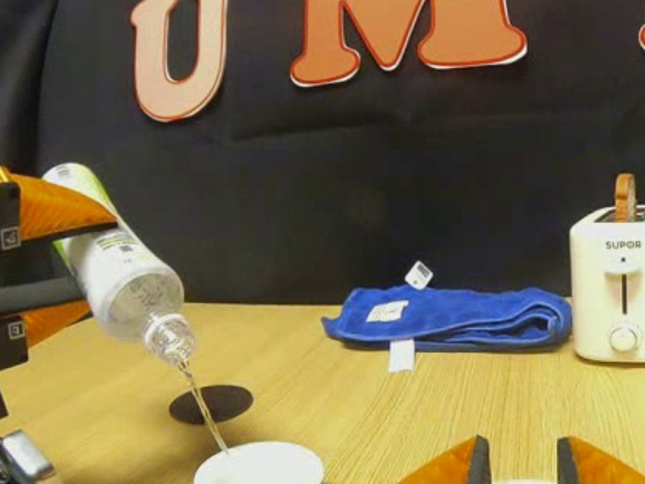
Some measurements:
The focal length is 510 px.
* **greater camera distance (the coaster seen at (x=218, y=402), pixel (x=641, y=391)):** coaster seen at (x=218, y=402)
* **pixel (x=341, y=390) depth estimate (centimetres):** 49.7
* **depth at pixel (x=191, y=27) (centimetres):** 85.6
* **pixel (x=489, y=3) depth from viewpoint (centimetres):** 57.8
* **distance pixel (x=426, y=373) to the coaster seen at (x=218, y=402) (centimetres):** 22.9
